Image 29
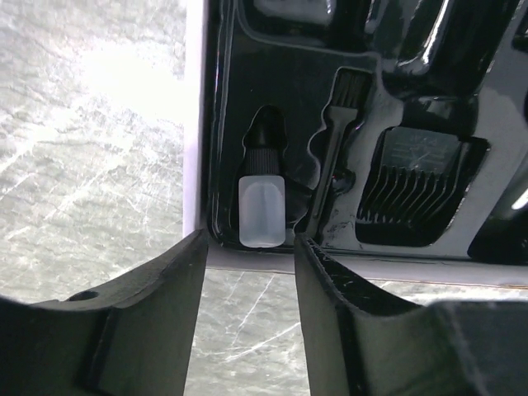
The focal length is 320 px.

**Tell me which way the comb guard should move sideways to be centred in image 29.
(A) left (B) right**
(A)

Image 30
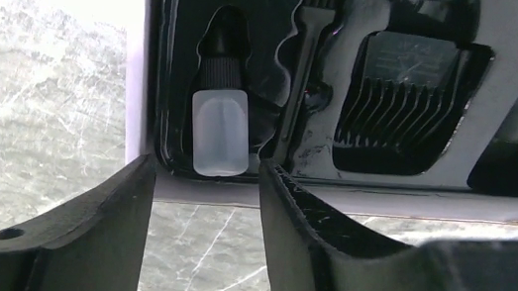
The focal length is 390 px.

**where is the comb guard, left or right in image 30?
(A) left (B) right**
(B)

